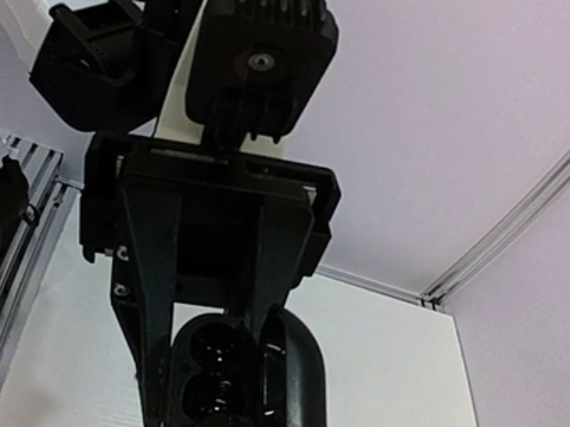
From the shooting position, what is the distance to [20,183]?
1.390ft

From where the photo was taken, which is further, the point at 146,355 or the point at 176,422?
the point at 146,355

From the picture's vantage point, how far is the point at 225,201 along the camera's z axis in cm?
16.6

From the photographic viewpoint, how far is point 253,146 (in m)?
0.188

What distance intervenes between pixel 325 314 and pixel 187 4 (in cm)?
57.1

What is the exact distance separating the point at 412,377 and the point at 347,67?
1.554 ft

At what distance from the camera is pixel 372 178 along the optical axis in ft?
2.341

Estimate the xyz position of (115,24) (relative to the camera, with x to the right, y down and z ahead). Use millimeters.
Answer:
(-102, -118, 263)

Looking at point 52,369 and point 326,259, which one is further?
point 326,259

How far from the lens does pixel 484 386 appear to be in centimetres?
72.4

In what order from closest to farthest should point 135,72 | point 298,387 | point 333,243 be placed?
point 298,387
point 135,72
point 333,243

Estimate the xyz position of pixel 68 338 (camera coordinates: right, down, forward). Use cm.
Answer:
(-24.1, 14.4, 48.2)

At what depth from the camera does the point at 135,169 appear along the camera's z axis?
0.157m

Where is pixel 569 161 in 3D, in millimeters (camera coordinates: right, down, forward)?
(468, -82, 680)

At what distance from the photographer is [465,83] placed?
1.973 feet

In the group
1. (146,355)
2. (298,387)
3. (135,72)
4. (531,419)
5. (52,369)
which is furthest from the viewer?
(531,419)

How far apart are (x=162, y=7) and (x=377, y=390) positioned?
1.969 feet

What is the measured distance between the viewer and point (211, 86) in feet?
0.424

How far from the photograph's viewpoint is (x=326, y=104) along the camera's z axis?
2.037 ft

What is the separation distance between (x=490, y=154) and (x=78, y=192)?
619mm

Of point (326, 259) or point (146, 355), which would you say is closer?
point (146, 355)

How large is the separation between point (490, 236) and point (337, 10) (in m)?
0.499

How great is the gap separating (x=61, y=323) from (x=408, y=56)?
53.5 cm
